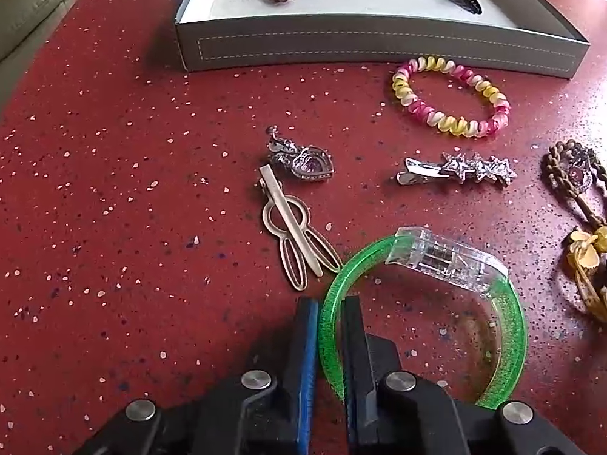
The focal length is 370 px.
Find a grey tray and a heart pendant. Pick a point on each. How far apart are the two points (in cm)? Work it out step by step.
Grey tray: at (375, 46), depth ~ 21.2 cm
Heart pendant: at (302, 161), depth ~ 16.8 cm
Difference across the image ~ 8.8 cm
Depth difference = 21.2 - 16.8 = 4.4 cm
Total distance = sqrt(difference across the image**2 + depth difference**2) = sqrt(8.8**2 + 4.4**2) = 9.8 cm
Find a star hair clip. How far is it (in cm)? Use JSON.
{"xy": [460, 170], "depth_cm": 16.6}
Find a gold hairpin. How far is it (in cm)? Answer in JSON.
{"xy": [293, 231], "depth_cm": 15.1}
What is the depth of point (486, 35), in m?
0.21
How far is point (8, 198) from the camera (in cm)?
15.7
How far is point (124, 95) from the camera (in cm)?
20.2
